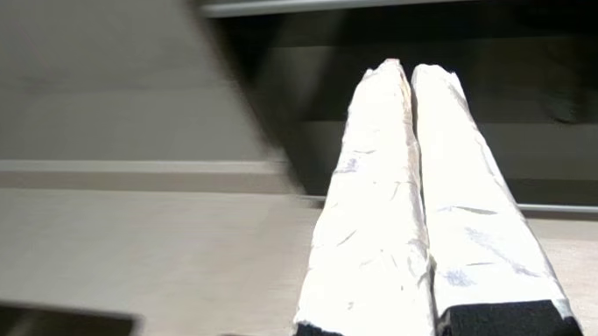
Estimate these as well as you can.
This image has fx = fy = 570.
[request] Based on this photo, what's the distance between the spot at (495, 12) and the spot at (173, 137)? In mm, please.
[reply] 433
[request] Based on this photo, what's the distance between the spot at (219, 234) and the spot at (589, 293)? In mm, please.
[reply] 410
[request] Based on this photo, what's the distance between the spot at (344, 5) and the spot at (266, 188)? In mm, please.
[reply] 339
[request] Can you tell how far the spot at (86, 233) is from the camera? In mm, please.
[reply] 784
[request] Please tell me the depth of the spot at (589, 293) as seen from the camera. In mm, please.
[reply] 508
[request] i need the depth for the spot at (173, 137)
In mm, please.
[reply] 699
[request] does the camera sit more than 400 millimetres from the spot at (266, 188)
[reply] yes
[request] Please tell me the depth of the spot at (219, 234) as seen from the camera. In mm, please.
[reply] 704
